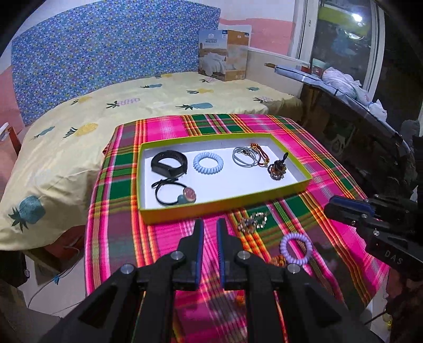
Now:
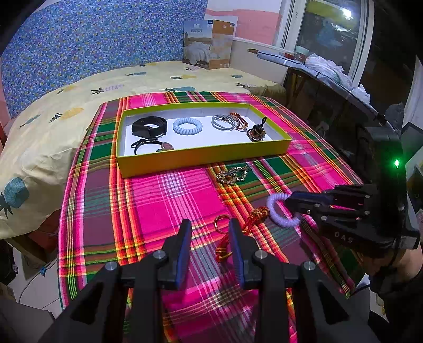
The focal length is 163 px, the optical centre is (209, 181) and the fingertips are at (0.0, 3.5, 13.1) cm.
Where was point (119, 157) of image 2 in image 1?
[141, 209]
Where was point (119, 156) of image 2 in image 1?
[141, 203]
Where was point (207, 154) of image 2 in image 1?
[230, 203]
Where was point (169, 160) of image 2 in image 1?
[192, 211]
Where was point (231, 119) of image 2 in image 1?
[252, 151]
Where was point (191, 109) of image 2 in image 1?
[211, 141]
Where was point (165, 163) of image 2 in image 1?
[188, 213]
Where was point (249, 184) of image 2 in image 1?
[269, 230]
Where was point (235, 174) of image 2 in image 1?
[256, 221]
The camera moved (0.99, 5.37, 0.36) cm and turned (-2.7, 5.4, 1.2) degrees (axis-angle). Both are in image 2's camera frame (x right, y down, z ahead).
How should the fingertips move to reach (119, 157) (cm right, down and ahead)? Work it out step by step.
Same point in image 1: (141, 209)
Lens distortion: too large to triangulate
Estimated depth ~ 16.5 cm
Right of the camera ~ -10.3 cm
Down from the camera ~ -2.7 cm
Offset = (right, down, depth) - fingertips = (-10.3, -2.7, 16.5) - (0.0, 3.5, 13.1) = (-10.3, -6.2, 3.4) cm
Between the fingers? no
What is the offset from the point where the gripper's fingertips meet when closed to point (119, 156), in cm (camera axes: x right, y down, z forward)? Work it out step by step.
Same point in image 1: (141, 203)
Lens distortion: too large to triangulate
Estimated depth ~ 18.2 cm
Right of the camera ~ -11.3 cm
Down from the camera ~ -3.2 cm
Offset = (right, down, depth) - fingertips = (-11.3, -3.2, 18.2) - (0.0, 3.5, 13.1) = (-11.3, -6.7, 5.1) cm
Between the fingers? no
